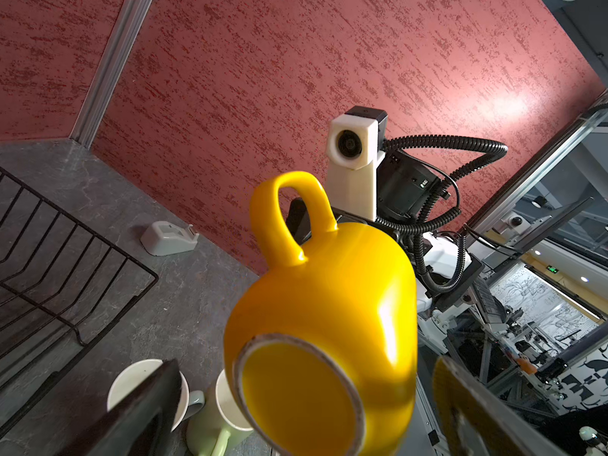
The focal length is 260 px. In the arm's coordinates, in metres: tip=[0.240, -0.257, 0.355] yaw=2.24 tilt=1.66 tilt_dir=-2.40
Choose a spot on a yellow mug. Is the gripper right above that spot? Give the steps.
Yellow mug: pixel (320, 336)
Where the gripper would land: (307, 370)
Error right in the image ≈ -0.008 m (as if seen from straight overhead; perspective puts the point's pixel right of the landing spot)
Error up in the image ≈ -0.005 m (as if seen from straight overhead; perspective puts the point's pixel above the landing spot)
Image right, in the arm's axes = (cos(yaw), sin(yaw)) = (cos(2.24), sin(2.24)) = (-0.620, 0.784)
Image up, in the arm's axes = (-sin(yaw), cos(yaw)) = (-0.784, -0.620)
Move = error right × image right + error up × image up = -0.008 × (-0.620, 0.784) + (-0.005) × (-0.784, -0.620) = (0.009, -0.003) m
New position = tip + move = (0.240, -0.257) + (0.009, -0.003) = (0.249, -0.260) m
Length of the move = √(0.009² + (-0.003)²) = 0.009 m
Lined up (within 0.02 m)? 0.009 < 0.02, so yes
